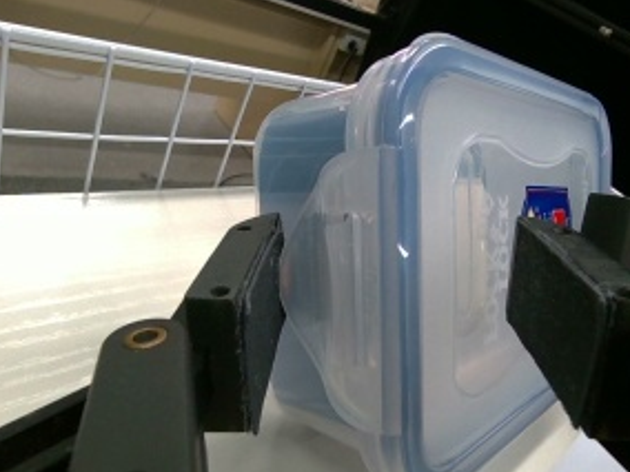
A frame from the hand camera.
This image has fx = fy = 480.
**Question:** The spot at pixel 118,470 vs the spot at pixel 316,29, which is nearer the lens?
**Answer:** the spot at pixel 118,470

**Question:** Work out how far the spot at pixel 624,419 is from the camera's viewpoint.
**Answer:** 71 millimeters

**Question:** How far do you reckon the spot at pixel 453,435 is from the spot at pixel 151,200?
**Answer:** 133 millimeters

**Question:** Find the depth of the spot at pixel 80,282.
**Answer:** 144 millimeters

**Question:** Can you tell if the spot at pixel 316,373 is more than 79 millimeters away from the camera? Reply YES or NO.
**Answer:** YES

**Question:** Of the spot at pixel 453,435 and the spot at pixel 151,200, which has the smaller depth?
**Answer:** the spot at pixel 453,435

